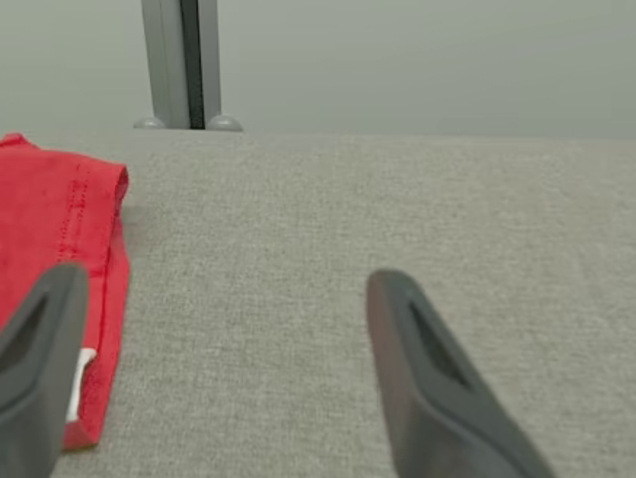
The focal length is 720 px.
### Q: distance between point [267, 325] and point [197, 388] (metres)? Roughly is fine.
Approximately 0.04 m.

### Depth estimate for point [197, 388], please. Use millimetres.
Estimated at 225 mm.

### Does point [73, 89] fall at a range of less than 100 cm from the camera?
yes

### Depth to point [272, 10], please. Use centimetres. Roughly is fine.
Looks like 67 cm.

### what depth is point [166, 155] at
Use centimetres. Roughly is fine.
Point [166, 155] sits about 38 cm away.

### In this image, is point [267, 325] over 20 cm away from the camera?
yes

